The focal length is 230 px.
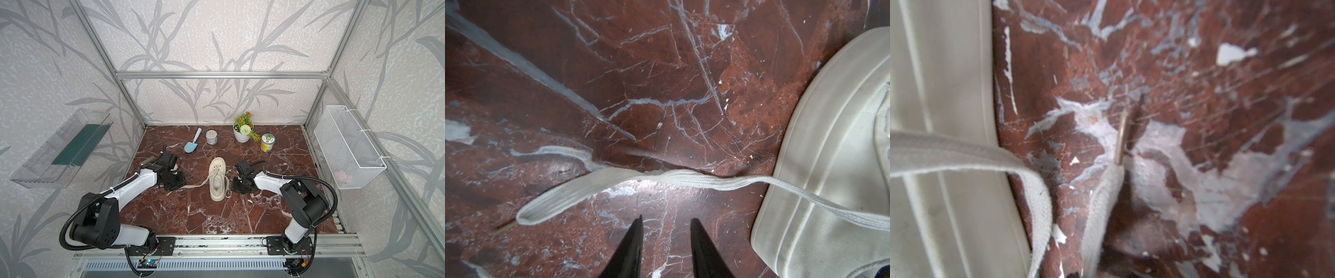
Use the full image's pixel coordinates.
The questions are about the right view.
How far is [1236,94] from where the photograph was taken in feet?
0.213

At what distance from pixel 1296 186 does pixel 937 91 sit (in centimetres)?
11.1

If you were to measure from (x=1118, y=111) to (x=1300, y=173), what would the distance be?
0.053m

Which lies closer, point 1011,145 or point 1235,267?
point 1235,267

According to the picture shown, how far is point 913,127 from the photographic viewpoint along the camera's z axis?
0.229 ft

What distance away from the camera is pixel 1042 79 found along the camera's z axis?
90 millimetres

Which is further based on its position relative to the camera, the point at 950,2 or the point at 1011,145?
the point at 1011,145

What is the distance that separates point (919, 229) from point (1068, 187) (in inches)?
2.08

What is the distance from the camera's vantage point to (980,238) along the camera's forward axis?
0.305 feet

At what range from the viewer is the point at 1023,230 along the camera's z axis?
115 mm

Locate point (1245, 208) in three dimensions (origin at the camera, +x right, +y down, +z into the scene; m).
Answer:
(0.039, 0.019, 0.071)

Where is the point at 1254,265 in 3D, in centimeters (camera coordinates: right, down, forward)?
(4.4, 3.7, 7.3)

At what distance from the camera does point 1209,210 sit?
0.247ft

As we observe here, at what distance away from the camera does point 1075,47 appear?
0.081 metres

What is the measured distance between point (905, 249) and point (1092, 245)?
2.47 inches

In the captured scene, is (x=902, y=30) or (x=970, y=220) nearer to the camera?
(x=902, y=30)

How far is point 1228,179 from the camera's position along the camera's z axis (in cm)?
7.1
